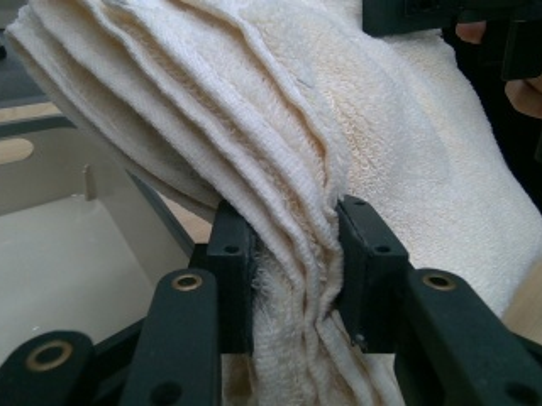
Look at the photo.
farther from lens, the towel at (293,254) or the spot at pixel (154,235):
spot at pixel (154,235)
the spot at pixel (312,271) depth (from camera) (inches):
3.4
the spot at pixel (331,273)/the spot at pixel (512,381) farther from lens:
spot at pixel (331,273)
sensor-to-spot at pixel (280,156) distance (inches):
3.2
